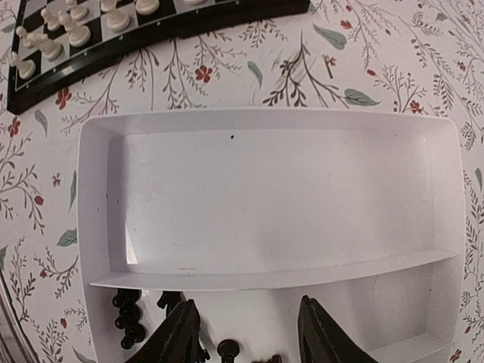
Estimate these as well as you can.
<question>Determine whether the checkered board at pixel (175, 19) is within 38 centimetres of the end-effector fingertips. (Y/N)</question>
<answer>Y</answer>
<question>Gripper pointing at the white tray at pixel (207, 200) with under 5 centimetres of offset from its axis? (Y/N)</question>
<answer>Y</answer>
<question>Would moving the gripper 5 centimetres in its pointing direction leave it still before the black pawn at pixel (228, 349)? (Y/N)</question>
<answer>N</answer>
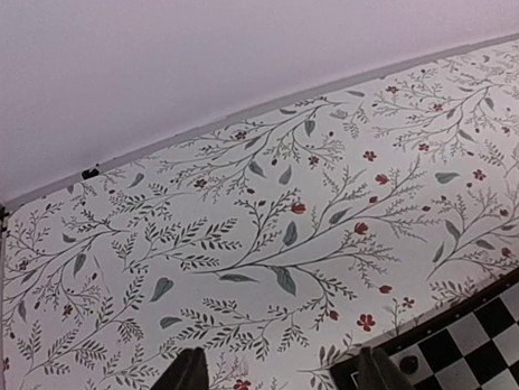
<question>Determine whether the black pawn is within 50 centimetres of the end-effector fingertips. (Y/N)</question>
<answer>Y</answer>
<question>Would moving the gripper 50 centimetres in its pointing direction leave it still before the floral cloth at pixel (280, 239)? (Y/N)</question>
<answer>N</answer>
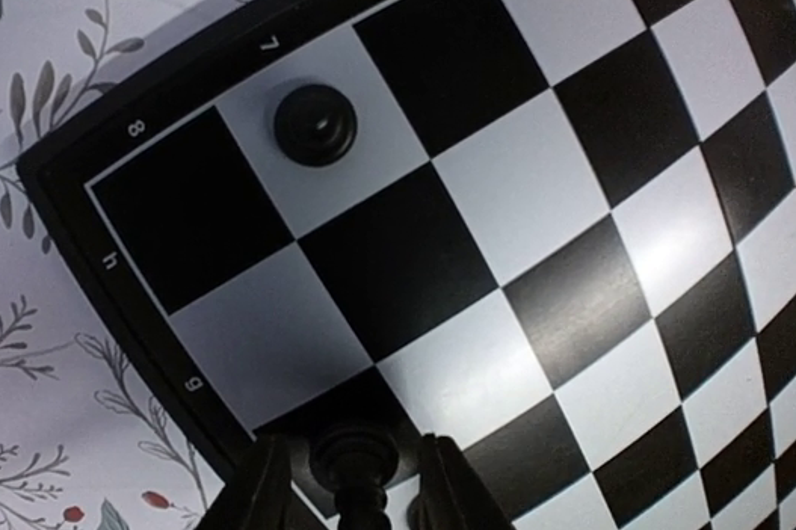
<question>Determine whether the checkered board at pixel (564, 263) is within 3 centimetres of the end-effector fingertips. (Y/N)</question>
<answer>N</answer>
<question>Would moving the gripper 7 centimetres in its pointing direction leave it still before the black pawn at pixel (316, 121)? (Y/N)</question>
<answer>N</answer>
